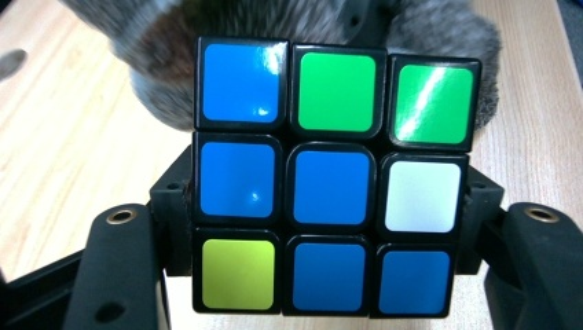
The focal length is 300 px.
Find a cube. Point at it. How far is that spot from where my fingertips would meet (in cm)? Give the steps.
Where the fingertips would meet: pixel (318, 182), depth ~ 11.2 cm
Cube: pixel (338, 72), depth ~ 6.2 cm
Ahead = object depth - fingertip depth = 6.2 - 11.2 = -5.0 cm
Right of the fingertips ~ 0.0 cm
Down from the fingertips ~ -2.6 cm
Distance = sqrt(ahead**2 + right**2 + down**2) = sqrt((-5.0)**2 + 0.0**2 + (-2.6)**2) = 5.6 cm
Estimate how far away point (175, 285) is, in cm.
17.1
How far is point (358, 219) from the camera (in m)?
0.068
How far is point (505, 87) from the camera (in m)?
0.183
